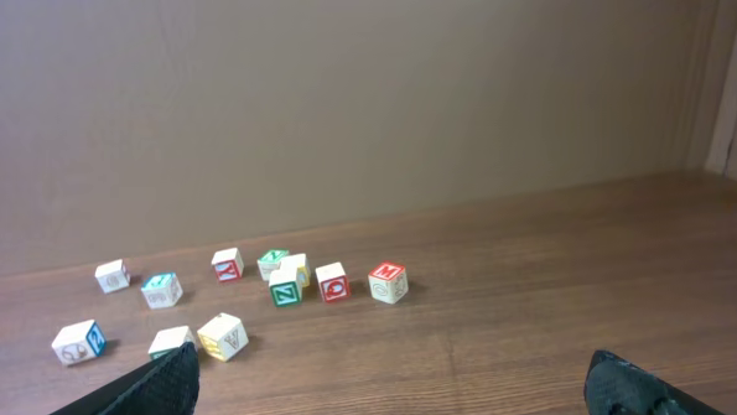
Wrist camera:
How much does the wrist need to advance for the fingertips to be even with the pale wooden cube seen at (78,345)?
Projected onto the approach axis, the distance from the fingertips to the pale wooden cube seen at (78,345) comes to 23.8 cm.

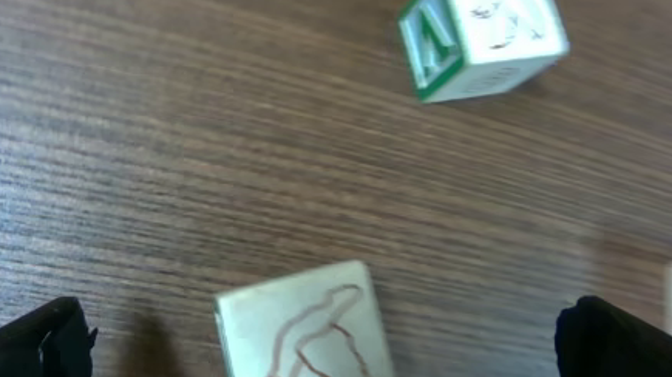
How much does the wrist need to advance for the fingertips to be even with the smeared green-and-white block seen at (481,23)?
Projected onto the approach axis, the distance from the fingertips to the smeared green-and-white block seen at (481,23) comes to 5.9 cm.

